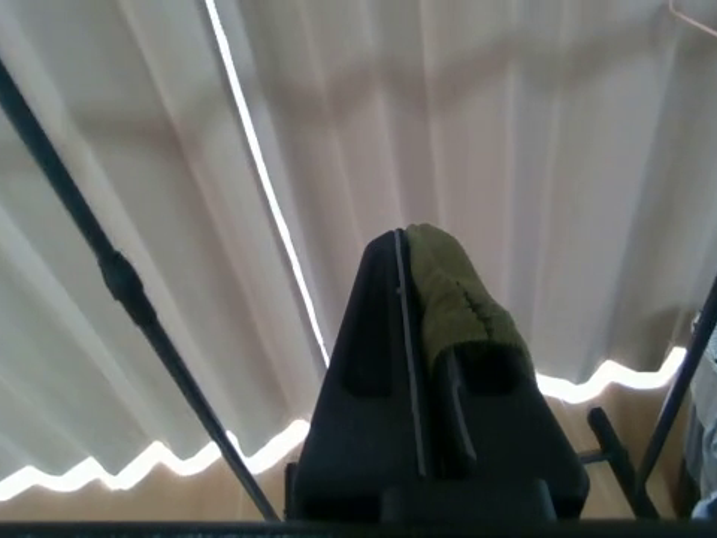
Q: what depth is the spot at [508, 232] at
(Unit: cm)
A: The spot at [508, 232] is at a depth of 83.3 cm.
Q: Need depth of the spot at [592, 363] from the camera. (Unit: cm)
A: Seen from the camera, the spot at [592, 363] lies at a depth of 111.0 cm.
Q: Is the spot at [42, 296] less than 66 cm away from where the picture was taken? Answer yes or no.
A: No.
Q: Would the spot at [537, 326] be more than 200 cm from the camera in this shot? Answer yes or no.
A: No.
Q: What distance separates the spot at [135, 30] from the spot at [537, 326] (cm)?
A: The spot at [135, 30] and the spot at [537, 326] are 89.2 cm apart.
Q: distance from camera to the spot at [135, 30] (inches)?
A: In this image, the depth of the spot at [135, 30] is roughly 25.1 in.
